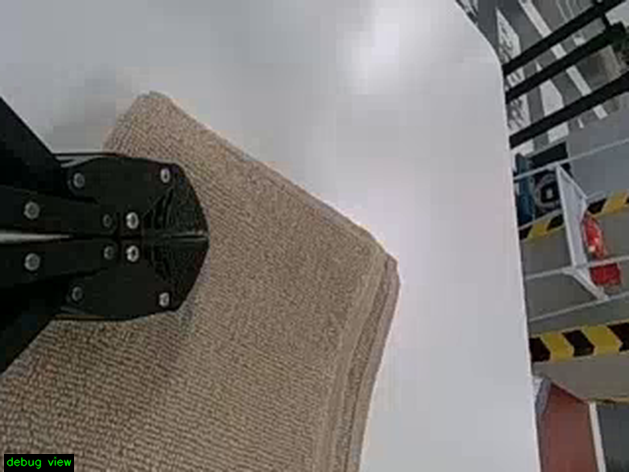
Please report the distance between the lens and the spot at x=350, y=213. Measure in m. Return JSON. {"result_m": 0.310}
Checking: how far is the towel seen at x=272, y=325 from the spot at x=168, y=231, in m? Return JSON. {"result_m": 0.080}
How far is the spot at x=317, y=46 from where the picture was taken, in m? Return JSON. {"result_m": 0.352}
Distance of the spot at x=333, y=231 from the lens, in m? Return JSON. {"result_m": 0.266}
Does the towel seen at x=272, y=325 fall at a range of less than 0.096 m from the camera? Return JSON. {"result": false}
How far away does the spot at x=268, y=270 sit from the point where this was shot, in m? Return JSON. {"result_m": 0.240}
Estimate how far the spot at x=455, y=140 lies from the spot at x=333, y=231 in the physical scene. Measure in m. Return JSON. {"result_m": 0.252}
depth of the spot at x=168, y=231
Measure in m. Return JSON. {"result_m": 0.182}
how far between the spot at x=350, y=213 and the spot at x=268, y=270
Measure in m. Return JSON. {"result_m": 0.094}
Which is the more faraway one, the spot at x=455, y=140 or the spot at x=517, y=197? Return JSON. {"result": "spot at x=517, y=197"}
